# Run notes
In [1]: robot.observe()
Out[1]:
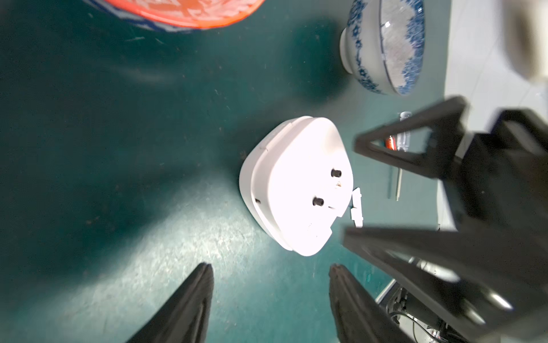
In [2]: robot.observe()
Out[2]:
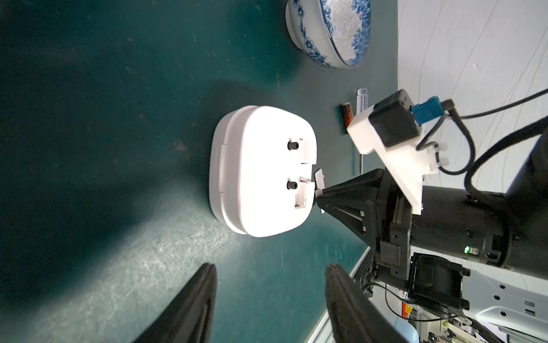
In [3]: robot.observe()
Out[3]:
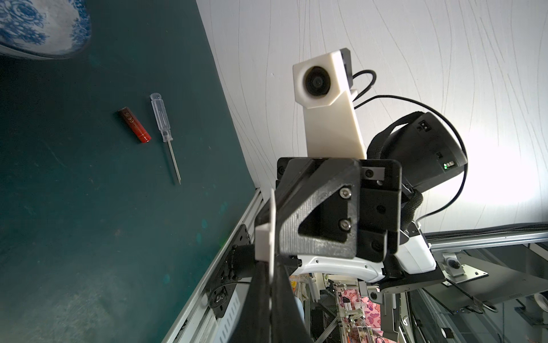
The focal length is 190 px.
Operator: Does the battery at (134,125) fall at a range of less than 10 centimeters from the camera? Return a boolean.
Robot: False
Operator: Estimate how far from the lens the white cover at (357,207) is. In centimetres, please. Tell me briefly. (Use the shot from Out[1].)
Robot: It's 25.8 centimeters away.
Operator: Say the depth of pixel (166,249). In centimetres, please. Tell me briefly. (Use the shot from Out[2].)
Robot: Somewhere near 12.4 centimeters.
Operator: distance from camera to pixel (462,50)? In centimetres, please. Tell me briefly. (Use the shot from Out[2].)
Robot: Pixel (462,50) sits about 46.8 centimeters away.
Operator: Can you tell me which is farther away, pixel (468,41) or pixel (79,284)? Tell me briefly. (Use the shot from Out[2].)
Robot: That's pixel (468,41).
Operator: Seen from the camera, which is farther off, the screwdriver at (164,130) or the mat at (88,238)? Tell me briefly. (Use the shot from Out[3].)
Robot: My answer is the screwdriver.
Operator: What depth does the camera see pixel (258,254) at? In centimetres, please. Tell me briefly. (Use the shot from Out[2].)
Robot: Maybe 18.2 centimeters.
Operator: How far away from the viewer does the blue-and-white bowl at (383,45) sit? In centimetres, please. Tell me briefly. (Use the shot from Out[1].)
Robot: 15.4 centimeters.
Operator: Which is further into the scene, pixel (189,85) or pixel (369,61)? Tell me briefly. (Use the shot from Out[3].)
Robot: I'd go with pixel (369,61).
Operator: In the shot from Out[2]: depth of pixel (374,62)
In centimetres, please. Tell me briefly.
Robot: 38.7 centimeters.
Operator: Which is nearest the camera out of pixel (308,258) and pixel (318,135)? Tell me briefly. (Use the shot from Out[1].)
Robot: That would be pixel (318,135).
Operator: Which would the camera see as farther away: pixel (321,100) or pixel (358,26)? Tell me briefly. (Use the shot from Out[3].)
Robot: Pixel (358,26) is the farther one.
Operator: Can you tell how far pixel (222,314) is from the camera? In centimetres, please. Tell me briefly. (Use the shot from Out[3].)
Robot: 34.7 centimeters from the camera.
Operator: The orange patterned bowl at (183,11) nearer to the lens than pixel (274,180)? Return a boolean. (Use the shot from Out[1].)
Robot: True
